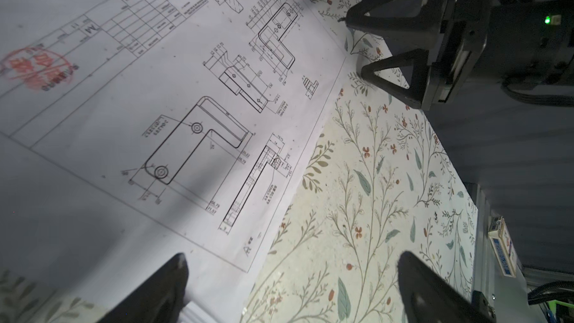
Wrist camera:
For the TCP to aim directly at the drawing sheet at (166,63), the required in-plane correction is 8.5 centimeters left and 6.7 centimeters up.
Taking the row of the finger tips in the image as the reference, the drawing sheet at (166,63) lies above it.
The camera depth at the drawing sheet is 14.6 centimeters.
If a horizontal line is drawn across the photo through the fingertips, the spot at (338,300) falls below it.
